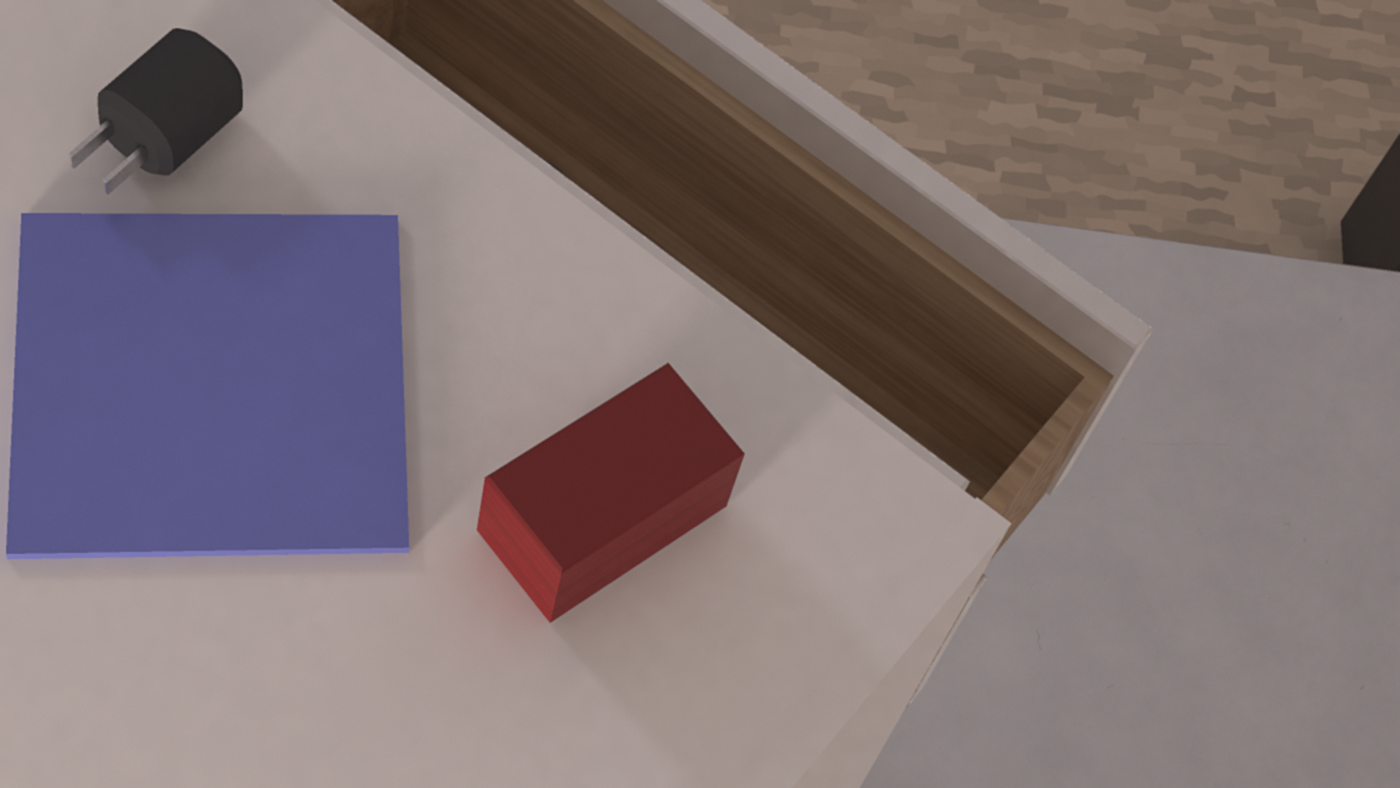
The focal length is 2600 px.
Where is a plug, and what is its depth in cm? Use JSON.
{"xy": [165, 106], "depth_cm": 72.1}
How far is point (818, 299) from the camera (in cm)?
104.2
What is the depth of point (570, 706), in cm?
68.3
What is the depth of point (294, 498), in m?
0.70
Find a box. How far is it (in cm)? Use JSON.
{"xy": [608, 491], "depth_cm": 67.7}
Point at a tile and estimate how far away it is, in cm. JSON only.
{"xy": [207, 386], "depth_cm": 70.8}
